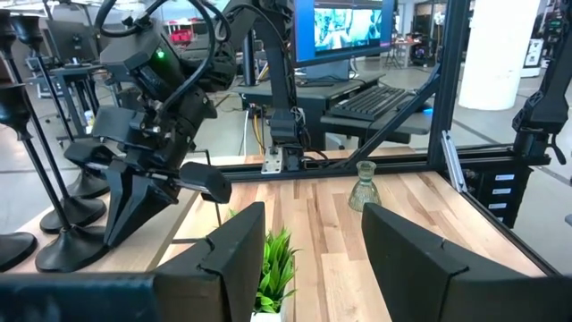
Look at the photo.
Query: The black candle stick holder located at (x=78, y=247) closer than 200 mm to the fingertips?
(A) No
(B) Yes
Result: A
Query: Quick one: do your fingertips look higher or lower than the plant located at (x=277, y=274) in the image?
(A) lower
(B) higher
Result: B
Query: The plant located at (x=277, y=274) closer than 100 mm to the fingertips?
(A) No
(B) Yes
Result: A
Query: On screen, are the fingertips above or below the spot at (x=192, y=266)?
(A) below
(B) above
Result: B
